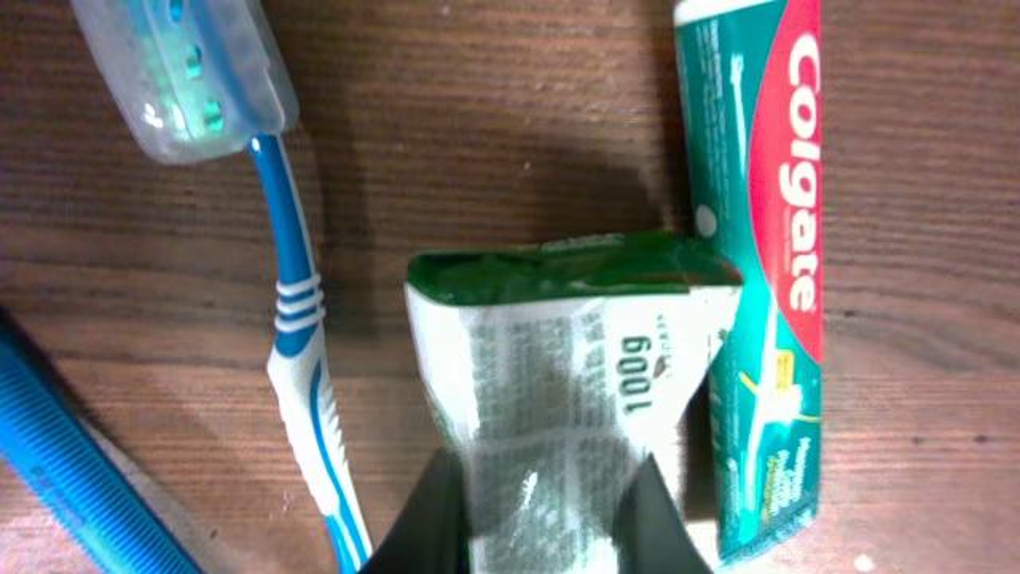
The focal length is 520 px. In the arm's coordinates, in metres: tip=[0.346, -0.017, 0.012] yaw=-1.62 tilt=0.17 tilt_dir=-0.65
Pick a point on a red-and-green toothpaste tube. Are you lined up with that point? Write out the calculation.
Red-and-green toothpaste tube: at (749, 42)
Going straight down, the gripper lands at: (504, 475)
Error right in the picture ≈ 0.038 m
Error up in the picture ≈ 0.074 m
Picture right, in the arm's axes = (cos(yaw), sin(yaw)) = (cos(-1.62), sin(-1.62)) = (-0.049, -0.999)
Picture up, in the arm's axes = (-sin(yaw), cos(yaw)) = (0.999, -0.049)
Move = error right × picture right + error up × picture up = 0.038 × (-0.049, -0.999) + 0.074 × (0.999, -0.049) = (0.072, -0.042) m
Target = tip + move = (0.346, -0.017) + (0.072, -0.042) = (0.418, -0.059) m
Distance to move = √(0.072² + (-0.042)²) = 0.083 m
Lined up (within 0.02 m)? 0.083 ≥ 0.02, so no
